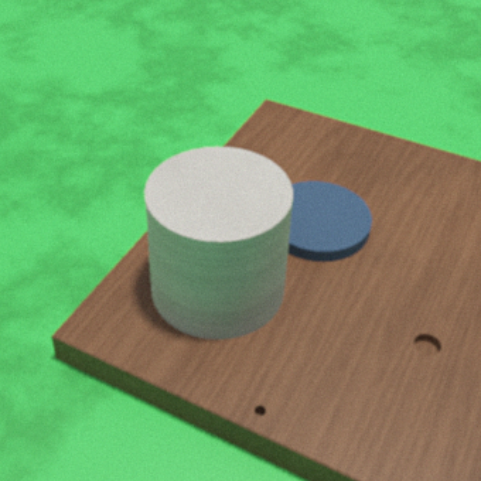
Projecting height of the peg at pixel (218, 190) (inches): 2.0 inches
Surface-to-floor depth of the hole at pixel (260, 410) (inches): 0.2 inches
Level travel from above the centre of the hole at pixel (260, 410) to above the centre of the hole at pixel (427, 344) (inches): 2.8 inches
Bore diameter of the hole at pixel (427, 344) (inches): 0.4 inches
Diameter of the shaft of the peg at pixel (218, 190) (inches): 2.1 inches
